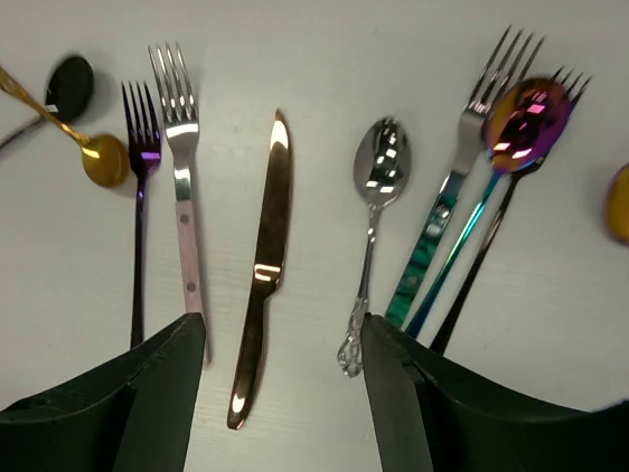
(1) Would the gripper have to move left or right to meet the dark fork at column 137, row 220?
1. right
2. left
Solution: 2.
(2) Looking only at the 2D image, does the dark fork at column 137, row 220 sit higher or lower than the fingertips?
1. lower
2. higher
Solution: 2.
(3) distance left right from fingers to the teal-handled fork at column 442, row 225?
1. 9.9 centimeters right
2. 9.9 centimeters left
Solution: 1.
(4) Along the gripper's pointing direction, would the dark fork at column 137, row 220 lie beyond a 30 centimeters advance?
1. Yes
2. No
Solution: 2.
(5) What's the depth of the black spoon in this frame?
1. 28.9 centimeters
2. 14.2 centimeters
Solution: 1.
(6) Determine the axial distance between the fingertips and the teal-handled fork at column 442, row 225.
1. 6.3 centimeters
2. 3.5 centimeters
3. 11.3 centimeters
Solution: 3.
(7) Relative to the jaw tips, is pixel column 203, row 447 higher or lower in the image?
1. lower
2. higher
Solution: 1.
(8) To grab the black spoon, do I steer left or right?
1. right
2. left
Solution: 2.
